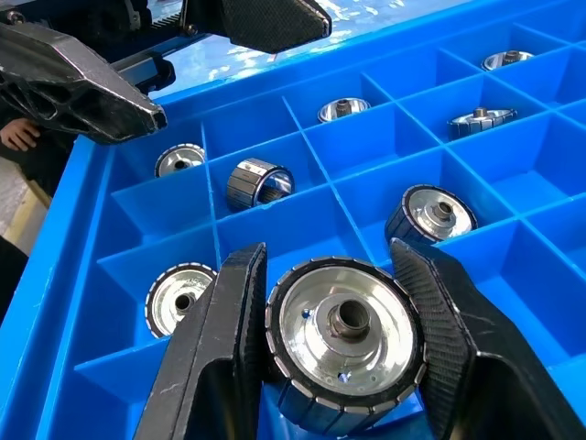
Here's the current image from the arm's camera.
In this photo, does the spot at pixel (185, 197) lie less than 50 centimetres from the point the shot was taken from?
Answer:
Yes.
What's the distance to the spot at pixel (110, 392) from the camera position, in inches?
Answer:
Somewhere near 4.9 inches.
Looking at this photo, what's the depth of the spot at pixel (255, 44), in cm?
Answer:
12.7 centimetres, roughly.
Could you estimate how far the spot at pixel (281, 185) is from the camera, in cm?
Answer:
The camera is 18.6 centimetres from the spot at pixel (281, 185).
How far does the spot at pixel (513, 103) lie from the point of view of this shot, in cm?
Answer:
About 18.6 centimetres from the camera.
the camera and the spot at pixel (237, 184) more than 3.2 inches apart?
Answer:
Yes.
